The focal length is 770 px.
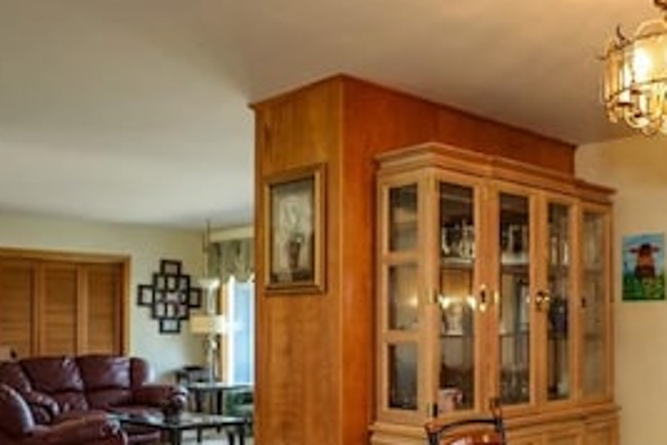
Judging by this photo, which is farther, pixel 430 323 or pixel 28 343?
pixel 28 343

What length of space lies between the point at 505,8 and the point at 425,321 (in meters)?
1.37

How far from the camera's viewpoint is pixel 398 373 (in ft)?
11.6

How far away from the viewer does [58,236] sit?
31.1ft

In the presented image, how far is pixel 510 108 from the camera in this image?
4.01 meters

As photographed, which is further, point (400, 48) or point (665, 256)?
point (665, 256)

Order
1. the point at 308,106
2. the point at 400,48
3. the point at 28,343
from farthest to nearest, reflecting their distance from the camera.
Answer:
1. the point at 28,343
2. the point at 308,106
3. the point at 400,48

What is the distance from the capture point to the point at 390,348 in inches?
140

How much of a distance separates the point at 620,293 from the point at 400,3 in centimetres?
235

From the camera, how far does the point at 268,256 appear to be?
3999 millimetres

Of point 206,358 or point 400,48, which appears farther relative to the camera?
point 206,358

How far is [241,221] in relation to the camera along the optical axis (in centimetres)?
950

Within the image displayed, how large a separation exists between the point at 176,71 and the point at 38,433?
8.77 feet

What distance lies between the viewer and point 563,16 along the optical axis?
2.80 meters

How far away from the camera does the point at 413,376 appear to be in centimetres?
347

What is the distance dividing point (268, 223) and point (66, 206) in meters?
5.10

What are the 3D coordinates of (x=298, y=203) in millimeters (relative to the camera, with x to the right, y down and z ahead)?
(-143, -79, 3853)

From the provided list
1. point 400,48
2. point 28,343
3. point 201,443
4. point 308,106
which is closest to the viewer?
point 400,48

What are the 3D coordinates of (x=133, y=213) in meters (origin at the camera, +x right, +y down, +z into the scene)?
(-2.07, -0.05, 9.06)

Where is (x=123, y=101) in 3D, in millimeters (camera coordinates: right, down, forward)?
(-1036, -603, 4426)

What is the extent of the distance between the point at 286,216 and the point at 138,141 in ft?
6.03

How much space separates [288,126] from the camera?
3974mm

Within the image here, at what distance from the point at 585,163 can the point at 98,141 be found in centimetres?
313
